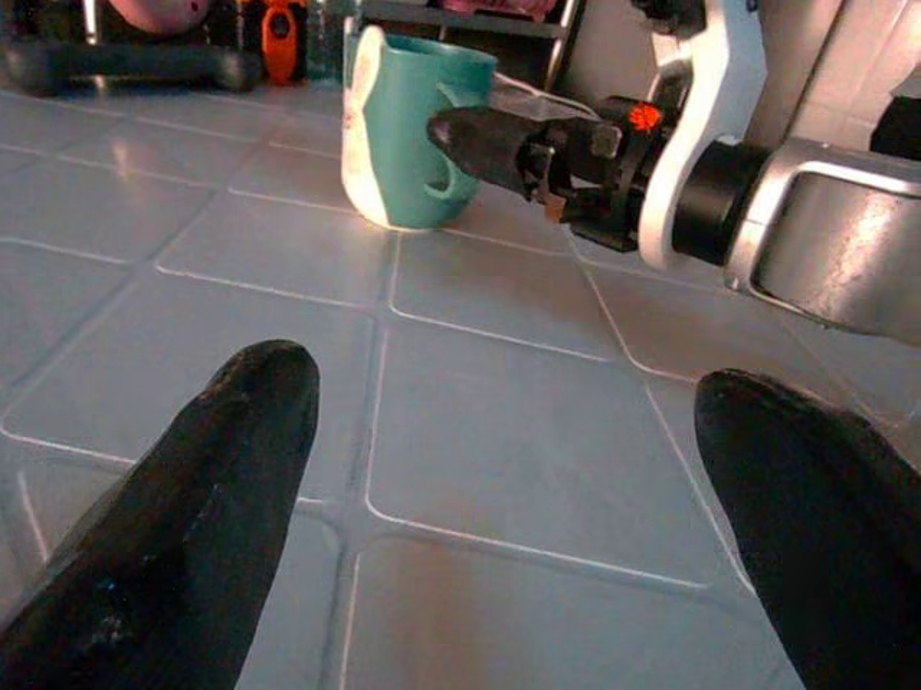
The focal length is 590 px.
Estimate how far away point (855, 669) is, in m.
0.065
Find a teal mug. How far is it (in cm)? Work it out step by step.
Pixel: (400, 183)
Edge pixels: (395, 228), (424, 40)
Apparent size = √((424 − 395)² + (228 − 40)²) = 190 px
Actual size ≈ 10.8 cm
Distance from the camera = focal length × actual size ÷ apparent size = 590 × 10.8 ÷ 190 = 33.5 cm
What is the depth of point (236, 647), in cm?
7.0
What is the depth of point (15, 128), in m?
0.384
